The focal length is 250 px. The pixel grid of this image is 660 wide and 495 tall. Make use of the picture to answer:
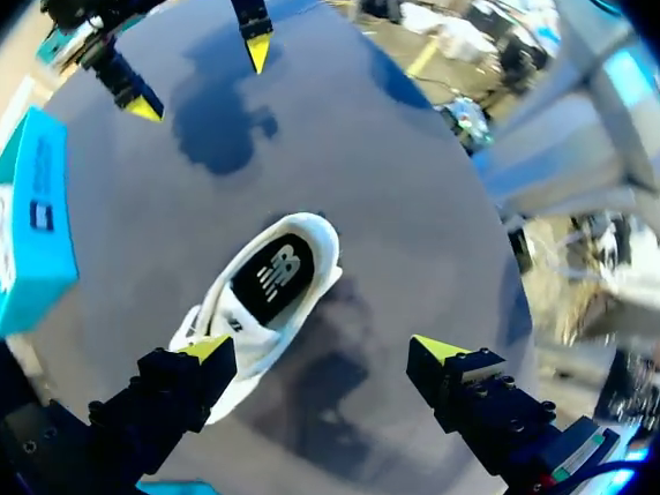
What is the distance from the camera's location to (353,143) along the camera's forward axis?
0.30 metres

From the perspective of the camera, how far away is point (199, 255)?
0.27 m

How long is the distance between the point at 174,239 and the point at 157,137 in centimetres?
16.5

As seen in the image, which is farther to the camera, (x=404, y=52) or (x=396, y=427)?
(x=404, y=52)

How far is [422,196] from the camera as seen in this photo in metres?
0.31

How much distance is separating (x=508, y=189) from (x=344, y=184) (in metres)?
0.54

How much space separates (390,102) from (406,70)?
137.6cm

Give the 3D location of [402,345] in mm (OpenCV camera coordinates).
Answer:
(93, 125, 285)

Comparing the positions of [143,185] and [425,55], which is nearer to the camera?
[143,185]

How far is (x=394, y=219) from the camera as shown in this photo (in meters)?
0.30

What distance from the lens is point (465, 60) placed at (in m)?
1.35

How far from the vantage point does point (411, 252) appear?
29.8 cm

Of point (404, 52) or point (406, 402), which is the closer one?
point (406, 402)

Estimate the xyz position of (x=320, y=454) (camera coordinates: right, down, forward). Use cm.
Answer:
(-1.2, 29.6, 25.7)

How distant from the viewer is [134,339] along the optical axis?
0.785 feet

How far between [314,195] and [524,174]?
55.9 cm

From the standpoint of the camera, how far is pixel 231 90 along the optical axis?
290 mm

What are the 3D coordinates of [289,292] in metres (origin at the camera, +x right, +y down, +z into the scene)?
(-0.041, 0.045, 0.240)

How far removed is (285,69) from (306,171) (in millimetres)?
189

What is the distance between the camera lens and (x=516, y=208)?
56.8 centimetres

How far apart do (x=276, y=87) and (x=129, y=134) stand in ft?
0.83

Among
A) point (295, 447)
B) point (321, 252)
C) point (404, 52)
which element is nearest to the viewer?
point (321, 252)

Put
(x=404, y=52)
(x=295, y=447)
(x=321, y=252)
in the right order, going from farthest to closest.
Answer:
1. (x=404, y=52)
2. (x=295, y=447)
3. (x=321, y=252)
